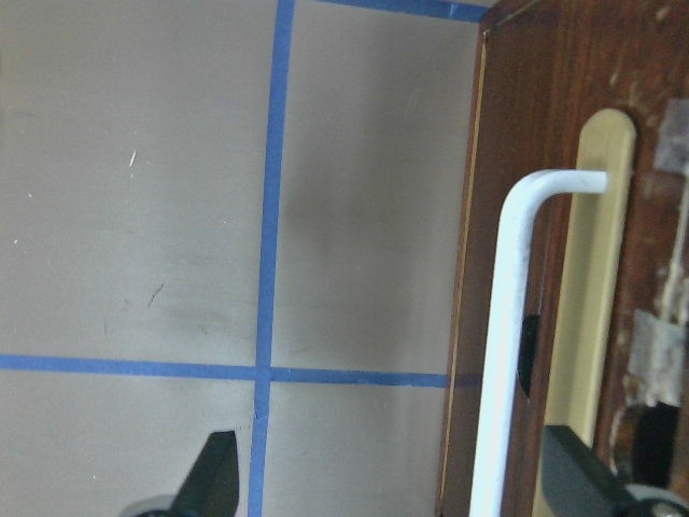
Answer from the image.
What does the arm have to do, in the gripper's frame, to bring its fingertips to the white bar handle at [508, 345]?
A) right: 4.6 centimetres, up: 2.4 centimetres, forward: 2.4 centimetres
B) left: 4.6 centimetres, up: 2.4 centimetres, forward: 2.4 centimetres
C) left: 4.6 centimetres, down: 2.4 centimetres, forward: 2.4 centimetres
D) right: 4.6 centimetres, down: 2.4 centimetres, forward: 2.4 centimetres
A)
